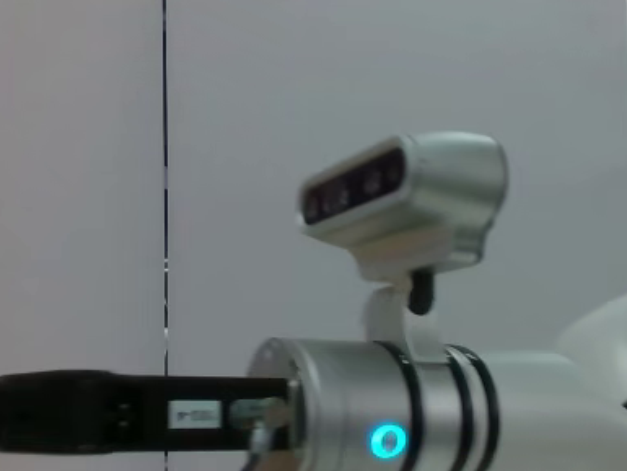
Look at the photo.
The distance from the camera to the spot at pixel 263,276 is 859 millimetres.
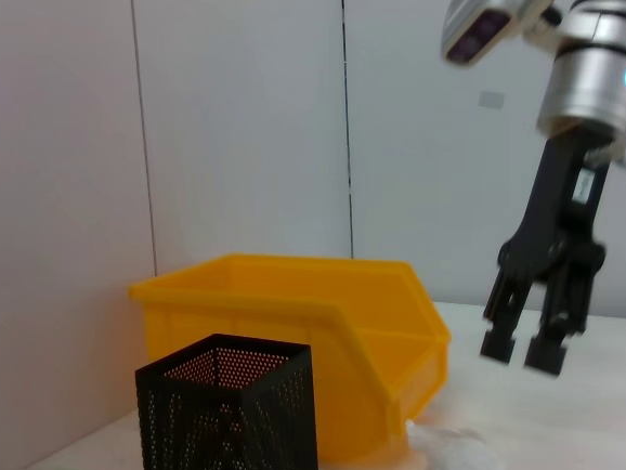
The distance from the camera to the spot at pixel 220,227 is 676 millimetres.
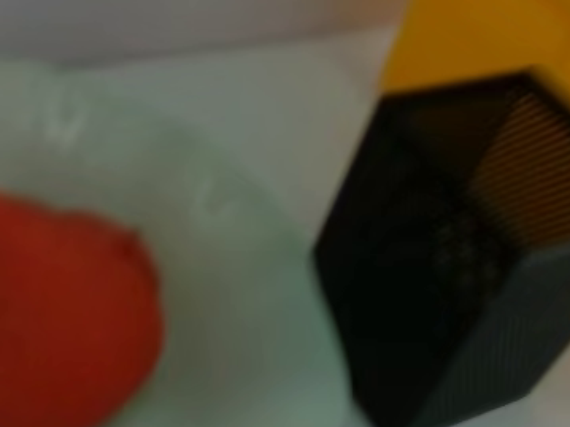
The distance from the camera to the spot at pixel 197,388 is 330 millimetres.
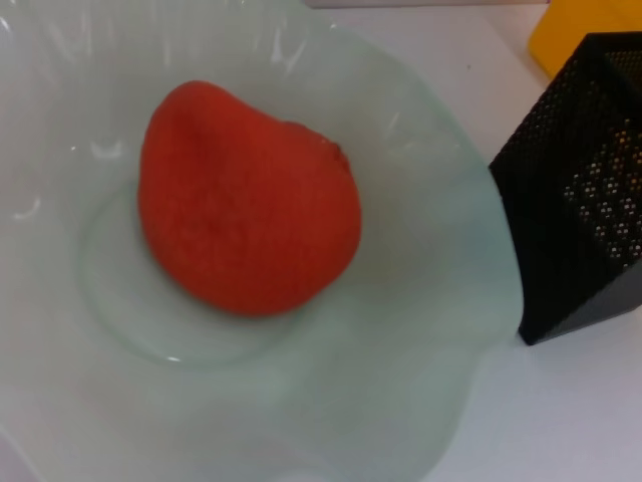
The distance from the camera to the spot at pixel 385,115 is 274 millimetres.
